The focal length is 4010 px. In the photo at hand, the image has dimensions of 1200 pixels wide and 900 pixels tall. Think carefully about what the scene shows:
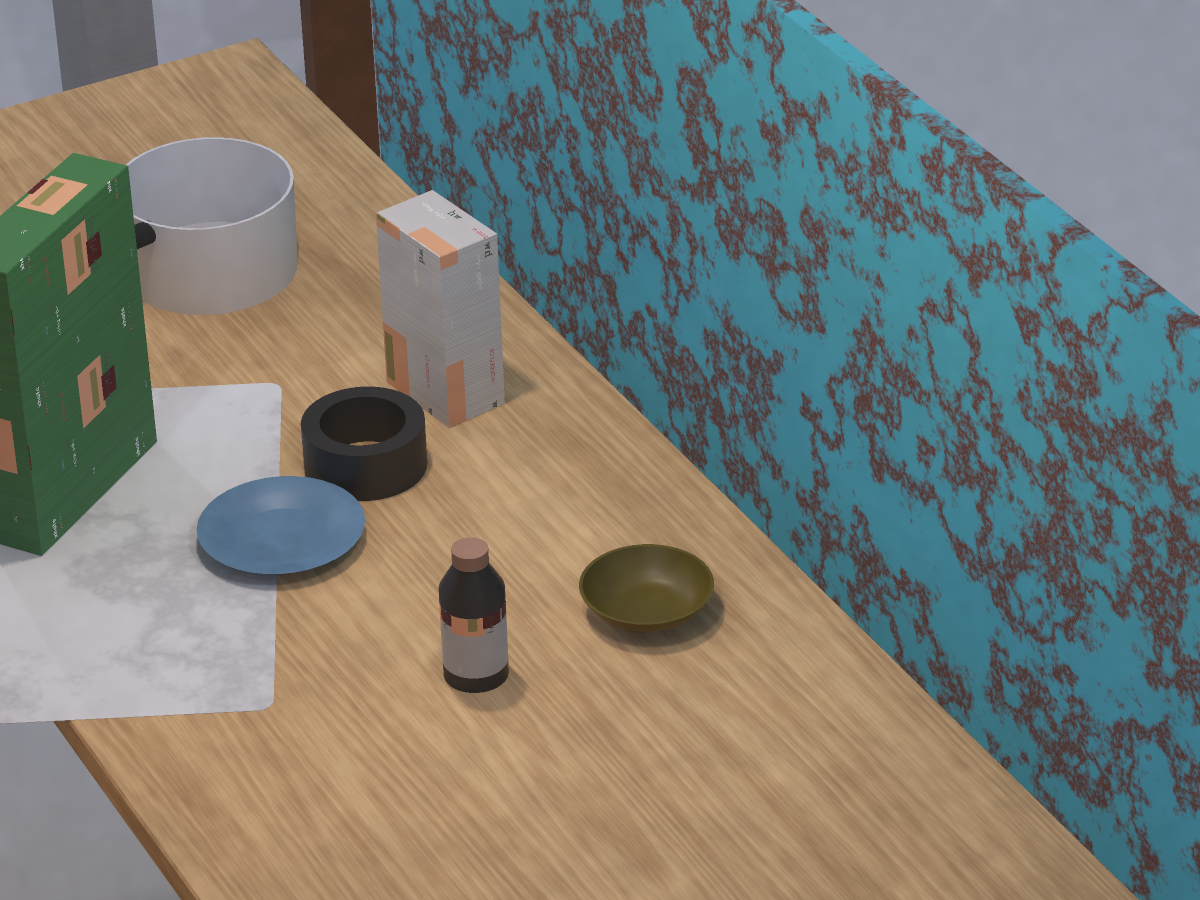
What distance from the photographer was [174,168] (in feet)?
12.64

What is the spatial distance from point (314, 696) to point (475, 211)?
1.01 m

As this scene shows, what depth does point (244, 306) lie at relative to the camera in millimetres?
3769

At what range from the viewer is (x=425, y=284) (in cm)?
353.5

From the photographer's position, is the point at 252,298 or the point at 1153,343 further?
the point at 252,298

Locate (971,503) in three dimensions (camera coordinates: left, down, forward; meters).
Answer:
(-0.315, 0.045, 3.402)

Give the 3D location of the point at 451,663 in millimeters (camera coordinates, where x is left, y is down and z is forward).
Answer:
(121, 174, 3272)

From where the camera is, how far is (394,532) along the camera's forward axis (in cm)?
346.8

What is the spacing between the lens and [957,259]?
129.81 inches

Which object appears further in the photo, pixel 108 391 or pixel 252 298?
pixel 252 298

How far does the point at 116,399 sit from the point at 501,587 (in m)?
0.46

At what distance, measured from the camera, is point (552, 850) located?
3115mm

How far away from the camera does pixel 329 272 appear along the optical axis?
382.1 cm

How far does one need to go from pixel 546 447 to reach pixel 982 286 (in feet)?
1.59

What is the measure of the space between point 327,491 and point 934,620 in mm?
544

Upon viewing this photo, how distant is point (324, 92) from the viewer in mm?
5166

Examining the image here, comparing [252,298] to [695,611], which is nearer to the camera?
[695,611]

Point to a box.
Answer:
[441, 307]
